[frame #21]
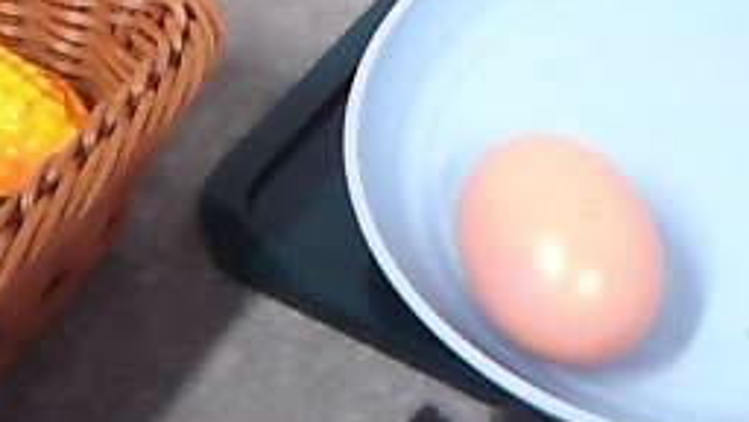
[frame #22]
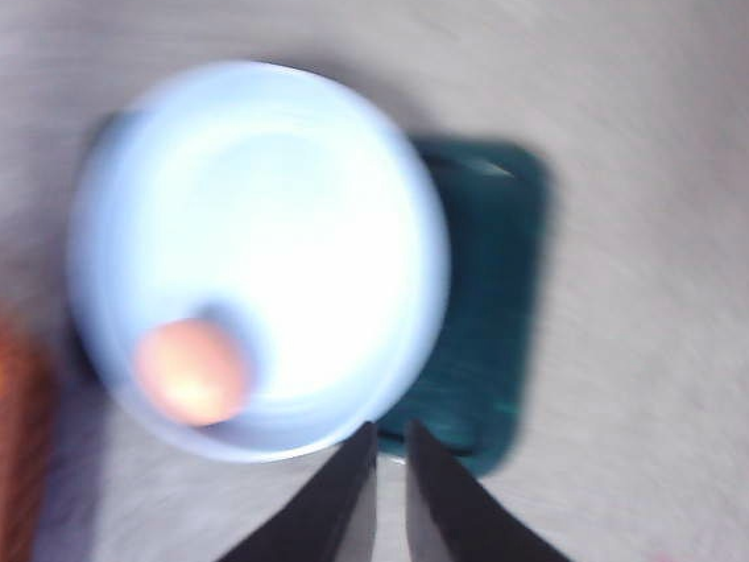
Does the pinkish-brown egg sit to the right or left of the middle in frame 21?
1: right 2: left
1
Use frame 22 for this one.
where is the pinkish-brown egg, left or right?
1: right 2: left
2
